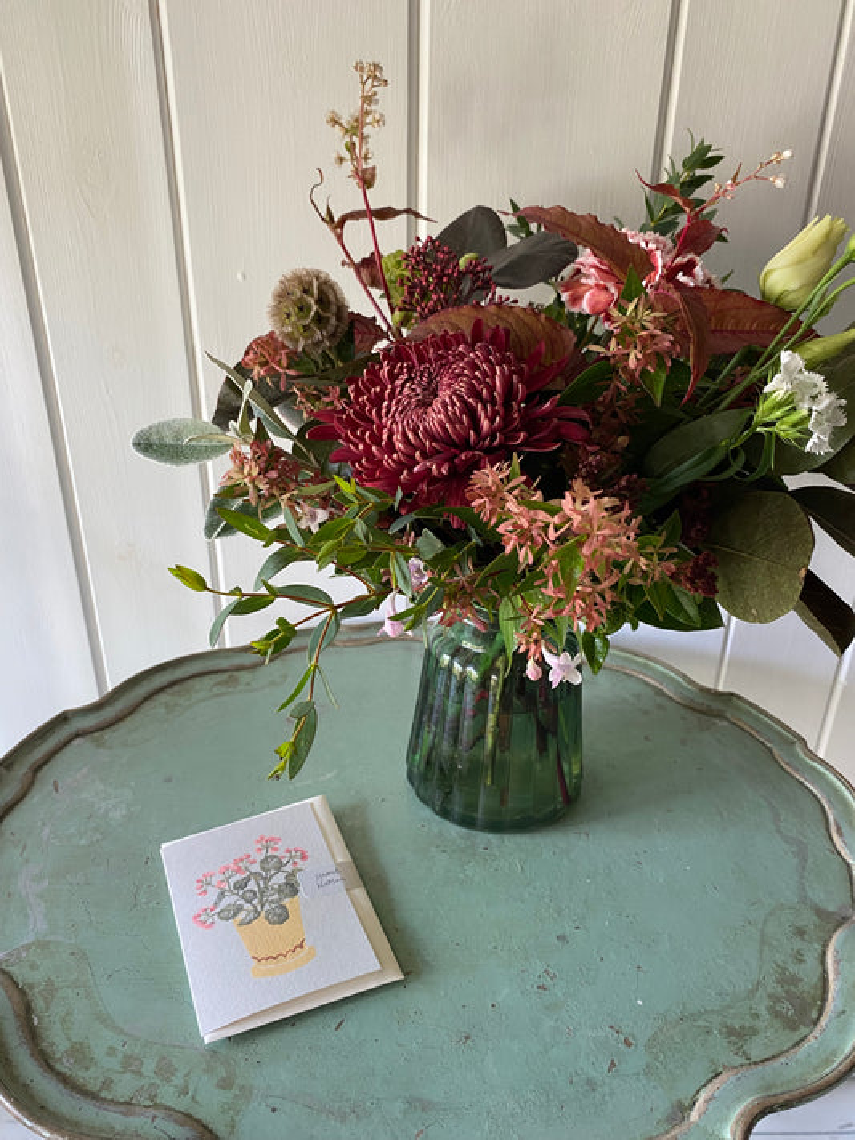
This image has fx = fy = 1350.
Please estimate the real-world length of the red chrysanthemum flower at pixel x=445, y=416, taking its longest visible dimension. Roughly is fine.
=> 0.12 meters
Quick one: is the greeting card under 0.06 meters wide? (Y/N)
=> N
check: width of the green ribbed glass vase < 0.06 meters? (Y/N)
=> N
Please tell me the depth of the greeting card as seen from the camera. Roughly is fine.
=> 0.82 meters
